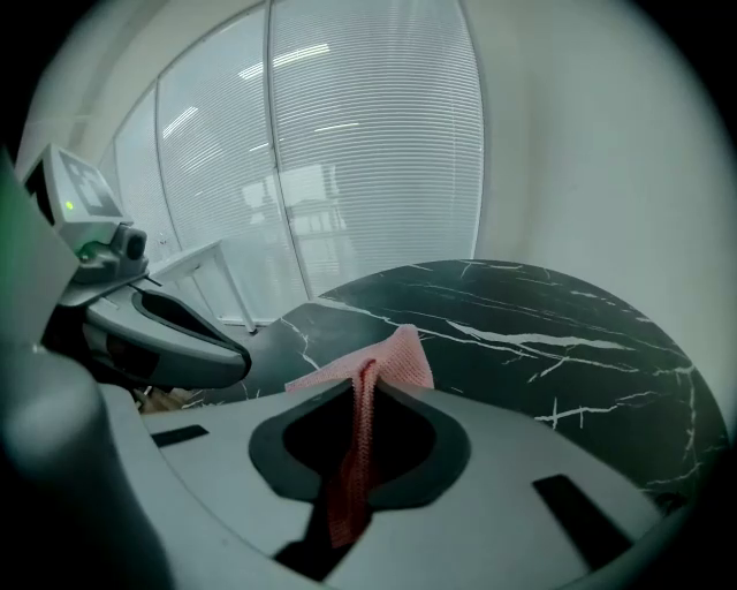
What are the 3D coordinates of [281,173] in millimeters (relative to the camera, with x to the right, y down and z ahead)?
(-467, -641, 768)

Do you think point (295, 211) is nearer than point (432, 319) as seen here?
No

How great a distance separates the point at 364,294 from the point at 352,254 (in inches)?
30.06

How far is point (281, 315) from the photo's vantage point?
1255 mm

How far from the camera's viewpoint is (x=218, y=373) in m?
0.080

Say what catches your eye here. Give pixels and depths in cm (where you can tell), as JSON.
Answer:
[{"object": "table", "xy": [530, 335]}, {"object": "cloth", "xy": [403, 354], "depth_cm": 12.0}]

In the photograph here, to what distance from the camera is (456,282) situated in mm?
271

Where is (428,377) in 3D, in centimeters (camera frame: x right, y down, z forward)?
(4.6, 6.4, 12.1)

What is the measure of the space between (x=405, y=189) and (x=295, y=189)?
582 mm

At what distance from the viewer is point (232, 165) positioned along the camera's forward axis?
2.368 ft

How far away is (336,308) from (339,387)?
15.6 centimetres

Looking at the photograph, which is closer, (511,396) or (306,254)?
(511,396)

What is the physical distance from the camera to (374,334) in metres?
0.191

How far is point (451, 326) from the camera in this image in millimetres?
189

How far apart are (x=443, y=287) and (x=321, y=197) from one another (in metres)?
0.841

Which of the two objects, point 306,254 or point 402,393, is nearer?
point 402,393

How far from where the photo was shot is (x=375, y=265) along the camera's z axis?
1017mm

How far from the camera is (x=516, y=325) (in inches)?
6.81
